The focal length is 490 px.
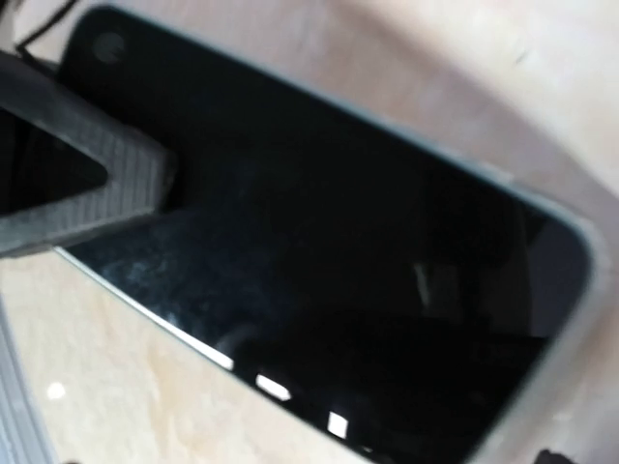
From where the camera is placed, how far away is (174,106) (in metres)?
0.118

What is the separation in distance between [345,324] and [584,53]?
87 mm

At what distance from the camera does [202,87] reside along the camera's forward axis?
0.379 ft

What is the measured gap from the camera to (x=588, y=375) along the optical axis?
100mm

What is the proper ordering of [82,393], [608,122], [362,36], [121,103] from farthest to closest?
[82,393] → [362,36] → [121,103] → [608,122]

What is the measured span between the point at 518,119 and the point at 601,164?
0.93 inches

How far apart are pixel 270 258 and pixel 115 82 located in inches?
2.49

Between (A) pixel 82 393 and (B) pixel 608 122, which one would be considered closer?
(B) pixel 608 122

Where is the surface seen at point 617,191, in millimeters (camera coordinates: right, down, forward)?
(71, -9, 100)

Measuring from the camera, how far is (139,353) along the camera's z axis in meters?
0.215

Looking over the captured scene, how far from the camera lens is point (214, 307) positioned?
118 mm

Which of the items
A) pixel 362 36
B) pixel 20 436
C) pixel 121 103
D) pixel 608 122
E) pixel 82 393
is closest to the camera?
pixel 608 122

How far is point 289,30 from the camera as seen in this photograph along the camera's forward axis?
171mm

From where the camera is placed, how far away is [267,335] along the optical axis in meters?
0.114

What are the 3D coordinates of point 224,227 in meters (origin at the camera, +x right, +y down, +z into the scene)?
(-0.019, -0.001, 0.116)

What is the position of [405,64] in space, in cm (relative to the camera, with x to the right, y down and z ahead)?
(3.0, -4.9, 13.9)

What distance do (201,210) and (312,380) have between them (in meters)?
0.048

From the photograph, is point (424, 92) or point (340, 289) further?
point (424, 92)

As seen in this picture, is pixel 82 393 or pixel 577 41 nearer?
pixel 577 41

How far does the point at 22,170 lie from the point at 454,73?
0.420ft

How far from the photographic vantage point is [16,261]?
1.101ft

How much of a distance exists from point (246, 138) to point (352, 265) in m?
0.038

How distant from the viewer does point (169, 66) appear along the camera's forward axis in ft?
0.387
